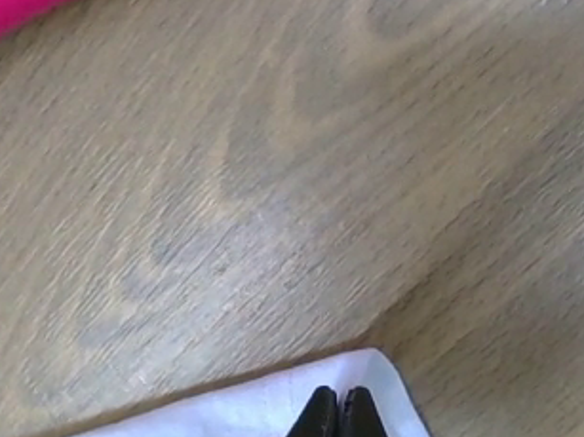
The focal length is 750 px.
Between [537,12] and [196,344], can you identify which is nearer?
[537,12]

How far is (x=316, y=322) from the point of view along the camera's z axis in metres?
0.160

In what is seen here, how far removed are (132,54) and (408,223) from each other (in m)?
0.065

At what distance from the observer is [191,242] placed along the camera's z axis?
164mm

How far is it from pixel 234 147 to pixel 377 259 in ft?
0.122

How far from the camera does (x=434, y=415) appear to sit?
0.519ft

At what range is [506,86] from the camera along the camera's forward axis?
0.470 feet

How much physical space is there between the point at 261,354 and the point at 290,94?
56 millimetres

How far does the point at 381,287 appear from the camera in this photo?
0.156 meters

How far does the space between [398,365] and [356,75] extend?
6.1cm

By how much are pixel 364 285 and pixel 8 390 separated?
0.295 feet

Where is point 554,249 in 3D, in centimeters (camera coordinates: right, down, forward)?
(5.3, 0.6, 14.6)

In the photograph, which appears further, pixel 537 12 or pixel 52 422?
pixel 52 422

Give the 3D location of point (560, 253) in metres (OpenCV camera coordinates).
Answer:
(0.054, 0.007, 0.146)

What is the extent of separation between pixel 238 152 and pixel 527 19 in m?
0.062

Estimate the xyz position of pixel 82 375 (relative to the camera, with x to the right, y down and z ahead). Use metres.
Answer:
(-0.048, 0.037, 0.176)

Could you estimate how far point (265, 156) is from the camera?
0.156m

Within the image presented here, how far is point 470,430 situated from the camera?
0.514ft

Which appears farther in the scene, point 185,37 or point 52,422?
point 52,422

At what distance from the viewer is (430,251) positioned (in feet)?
0.499

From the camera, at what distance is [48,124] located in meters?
0.166
